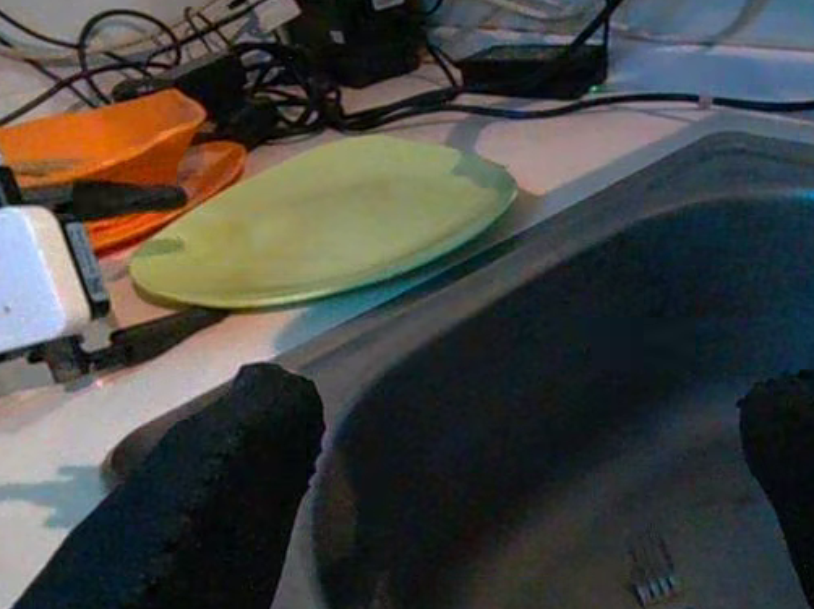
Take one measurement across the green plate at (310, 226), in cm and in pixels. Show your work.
True size ≈ 23.8 cm
Edge pixels: (137, 284), (496, 165)
Apparent size = √((496 − 137)² + (284 − 165)²) = 378 px
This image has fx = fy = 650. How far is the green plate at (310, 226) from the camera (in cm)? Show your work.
Depth = focal length × true size / apparent size = 650 × 23.8 / 378 = 40.9 cm
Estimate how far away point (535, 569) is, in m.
0.39
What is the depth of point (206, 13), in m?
0.78
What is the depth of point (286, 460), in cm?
8.7
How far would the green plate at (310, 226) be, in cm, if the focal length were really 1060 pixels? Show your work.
Depth = focal length × true size / apparent size = 1060 × 23.8 / 378 = 66.7 cm
